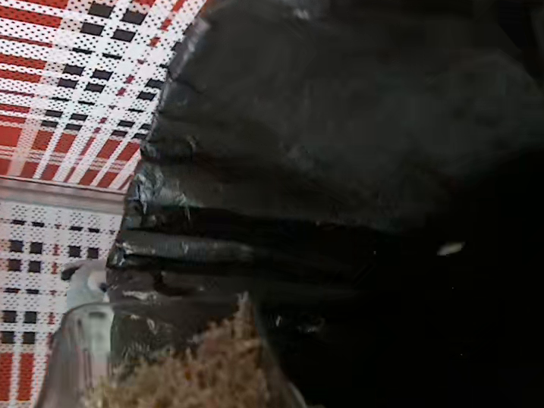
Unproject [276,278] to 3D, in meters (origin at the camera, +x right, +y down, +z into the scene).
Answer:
(0.000, 0.035, 0.271)

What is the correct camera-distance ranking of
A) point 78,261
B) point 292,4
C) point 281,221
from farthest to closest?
point 78,261 > point 281,221 > point 292,4

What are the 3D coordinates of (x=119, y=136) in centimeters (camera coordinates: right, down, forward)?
(-22.6, -9.4, 72.3)

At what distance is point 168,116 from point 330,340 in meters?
0.141

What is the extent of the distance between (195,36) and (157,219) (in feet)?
0.293

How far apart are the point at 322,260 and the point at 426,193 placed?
0.064 meters

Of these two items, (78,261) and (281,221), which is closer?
(281,221)

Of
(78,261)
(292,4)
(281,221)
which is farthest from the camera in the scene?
(78,261)

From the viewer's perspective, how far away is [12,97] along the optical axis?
22.74 inches

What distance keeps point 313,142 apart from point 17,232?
0.719 meters

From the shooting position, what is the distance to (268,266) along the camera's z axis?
269 millimetres

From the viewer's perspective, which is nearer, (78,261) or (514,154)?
(514,154)

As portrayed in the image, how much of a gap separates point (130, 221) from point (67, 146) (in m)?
0.538

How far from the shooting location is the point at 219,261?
0.259 m

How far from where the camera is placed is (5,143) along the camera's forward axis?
692mm

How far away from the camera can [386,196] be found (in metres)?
0.290

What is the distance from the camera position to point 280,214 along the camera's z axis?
0.888 feet

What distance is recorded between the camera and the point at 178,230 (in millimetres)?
255

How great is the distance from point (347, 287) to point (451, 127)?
0.091m

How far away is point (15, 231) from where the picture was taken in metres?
0.815

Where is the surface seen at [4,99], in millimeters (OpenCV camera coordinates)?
(-334, -122, 580)

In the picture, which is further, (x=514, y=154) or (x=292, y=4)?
(x=514, y=154)

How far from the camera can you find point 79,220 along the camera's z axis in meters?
0.888
